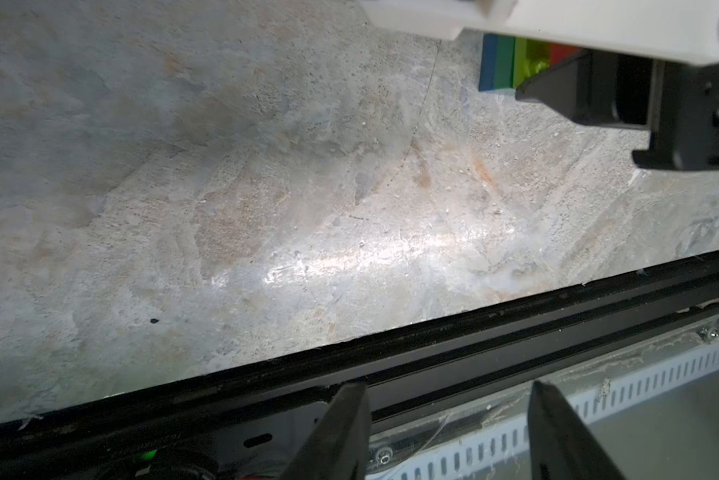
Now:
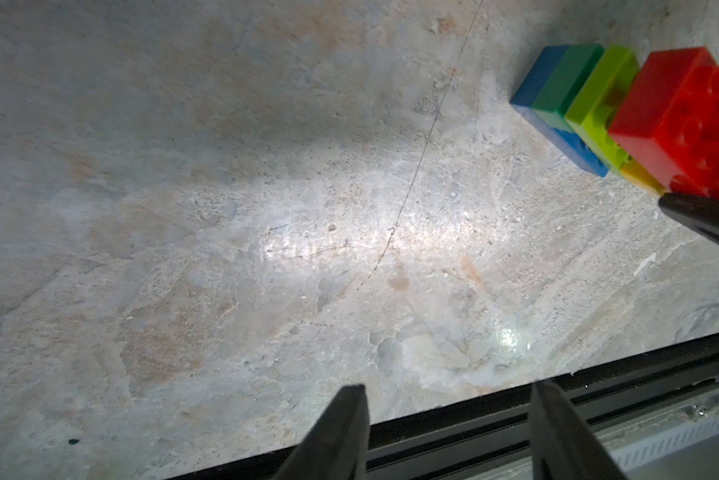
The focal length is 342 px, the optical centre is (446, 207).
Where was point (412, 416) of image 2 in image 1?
[441, 320]
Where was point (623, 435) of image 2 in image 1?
[640, 354]
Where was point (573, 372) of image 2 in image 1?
[584, 283]
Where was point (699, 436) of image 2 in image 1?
[715, 364]
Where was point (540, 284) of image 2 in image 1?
[545, 189]
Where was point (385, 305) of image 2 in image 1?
[411, 202]
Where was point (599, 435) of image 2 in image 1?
[616, 352]
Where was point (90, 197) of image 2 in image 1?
[178, 90]
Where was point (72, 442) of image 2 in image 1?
[153, 322]
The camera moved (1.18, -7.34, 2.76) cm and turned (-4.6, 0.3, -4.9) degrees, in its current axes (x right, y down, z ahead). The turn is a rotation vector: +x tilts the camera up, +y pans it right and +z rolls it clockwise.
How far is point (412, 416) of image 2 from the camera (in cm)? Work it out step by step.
Same point in image 1: (441, 320)
Lens distortion: small, but non-square pixels can throw off triangulation
Estimated depth ~ 22.9 cm
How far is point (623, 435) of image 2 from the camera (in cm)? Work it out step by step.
Same point in image 1: (640, 354)
Lens distortion: small, but non-square pixels can throw off triangulation
Estimated depth ~ 30.9 cm
